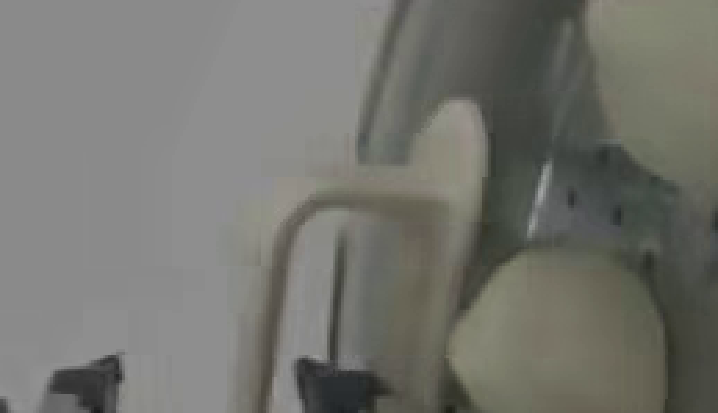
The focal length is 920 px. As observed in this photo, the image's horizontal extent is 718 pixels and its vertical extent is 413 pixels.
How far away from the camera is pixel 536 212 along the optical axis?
334 mm

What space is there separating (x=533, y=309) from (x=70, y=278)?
0.982 feet

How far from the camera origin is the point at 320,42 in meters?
0.505

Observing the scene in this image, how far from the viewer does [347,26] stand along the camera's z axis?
50.8 centimetres

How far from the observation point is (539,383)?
26.3 centimetres

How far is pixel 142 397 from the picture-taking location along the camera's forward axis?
50.8cm

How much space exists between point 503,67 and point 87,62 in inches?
9.80

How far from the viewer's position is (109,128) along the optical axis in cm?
48.2

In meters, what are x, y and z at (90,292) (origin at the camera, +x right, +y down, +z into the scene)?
(-0.149, 0.048, 0.492)

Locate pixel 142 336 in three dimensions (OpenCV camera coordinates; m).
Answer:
(-0.122, 0.073, 0.503)

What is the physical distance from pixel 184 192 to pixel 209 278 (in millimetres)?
51

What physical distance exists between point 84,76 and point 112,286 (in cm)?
11.7

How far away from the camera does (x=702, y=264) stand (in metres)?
0.274

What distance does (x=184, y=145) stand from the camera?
1.621ft

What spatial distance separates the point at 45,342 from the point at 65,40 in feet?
0.549

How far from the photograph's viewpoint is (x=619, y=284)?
274mm

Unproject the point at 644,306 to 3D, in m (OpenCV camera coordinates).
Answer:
(0.076, 0.027, 0.271)

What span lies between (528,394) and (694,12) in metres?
0.109
